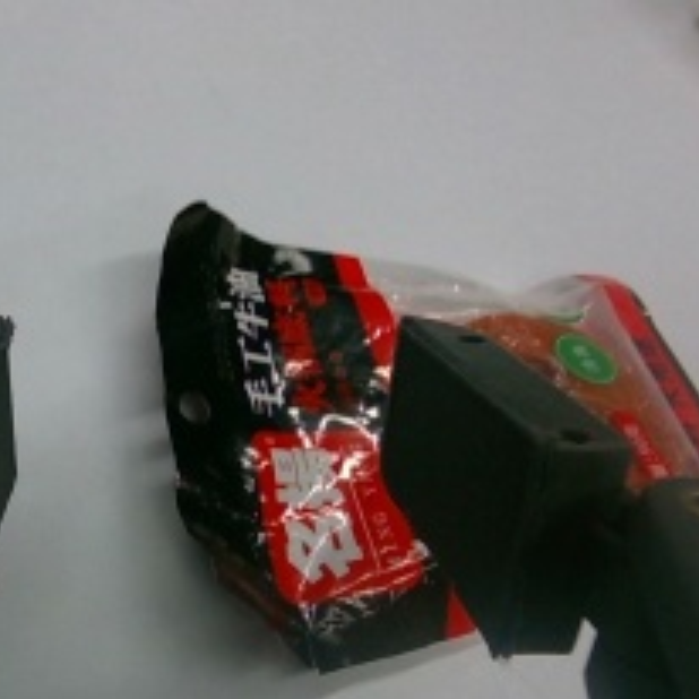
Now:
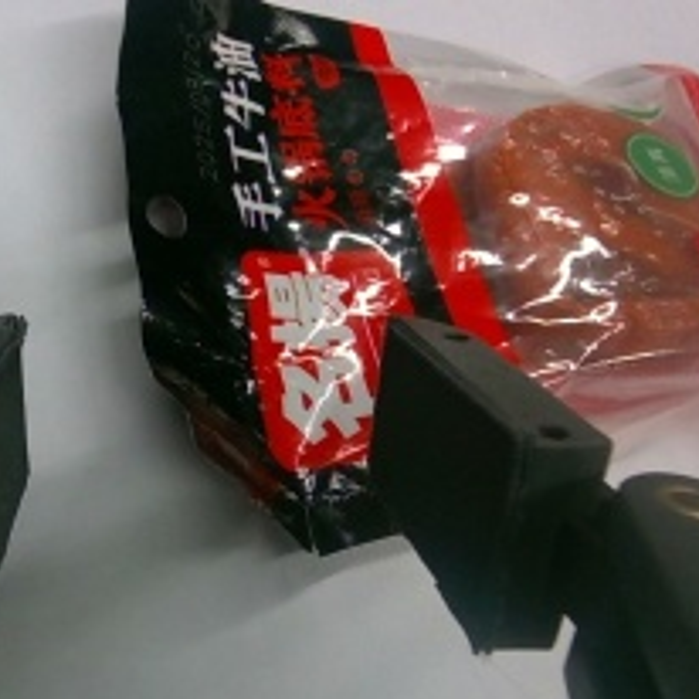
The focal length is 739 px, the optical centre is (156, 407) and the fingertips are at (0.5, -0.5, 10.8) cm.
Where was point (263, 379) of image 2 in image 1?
[271, 532]
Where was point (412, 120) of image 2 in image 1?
[383, 328]
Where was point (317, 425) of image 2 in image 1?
[314, 568]
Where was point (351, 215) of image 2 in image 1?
[338, 402]
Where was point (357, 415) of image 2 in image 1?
[347, 559]
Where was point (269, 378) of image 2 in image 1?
[276, 531]
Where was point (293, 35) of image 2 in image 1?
[291, 263]
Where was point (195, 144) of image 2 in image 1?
[215, 352]
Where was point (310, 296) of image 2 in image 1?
[307, 466]
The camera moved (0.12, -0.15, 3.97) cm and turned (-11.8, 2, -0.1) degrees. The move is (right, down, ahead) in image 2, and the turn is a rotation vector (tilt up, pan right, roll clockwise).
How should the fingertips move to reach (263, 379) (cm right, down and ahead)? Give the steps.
Match in image 1: (271, 532)
Lens distortion: small
Corrected for the turn = (271, 532) rotated by (11.8, -2, 0.1) degrees = (243, 379)
Shift in x = 243 − 263 = -20 px
Pixels from centre = 243 − 156 = 87 px
Depth = (focal length × move right − pixels from centre × move ahead) / shift = (739 × 0.12 − 87 × 3.97) / (-20) = (88.68 − 345.39) / (-20) = -256.71 / (-20) = 12.8 cm
Right of the camera = (x − centre x) × depth / focal length = (263 − 156) × 12.8 / 739 = 1.9 cm
Down from the camera = (y − centre y) × depth / focal length = (379 − 407) × 12.8 / 739 = -0.5 cm
From the fingertips = (right, down, depth) − fingertips = (1.9, -0.5, 12.8) − (0.5, -0.5, 10.8) = (1.4, 0.0, 2.0) cm
Between the fingers? no
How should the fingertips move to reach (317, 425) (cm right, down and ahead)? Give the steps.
Match in image 1: (314, 568)
Lens distortion: small
Corrected for the turn = (314, 568) rotated by (11.8, -2, 0.1) degrees = (284, 413)
Shift in x = 284 − 317 = -33 px
Pixels from centre = 284 − 156 = 128 px
Depth = (focal length × move right − pixels from centre × move ahead) / shift = (739 × 0.12 − 128 × 3.97) / (-33) = (88.68 − 508.16) / (-33) = -419.48 / (-33) = 12.7 cm
Right of the camera = (x − centre x) × depth / focal length = (317 − 156) × 12.7 / 739 = 2.8 cm
Down from the camera = (y − centre y) × depth / focal length = (425 − 407) × 12.7 / 739 = 0.3 cm
From the fingertips = (right, down, depth) − fingertips = (2.8, 0.3, 12.7) − (0.5, -0.5, 10.8) = (2.3, 0.8, 1.9) cm
Between the fingers? no
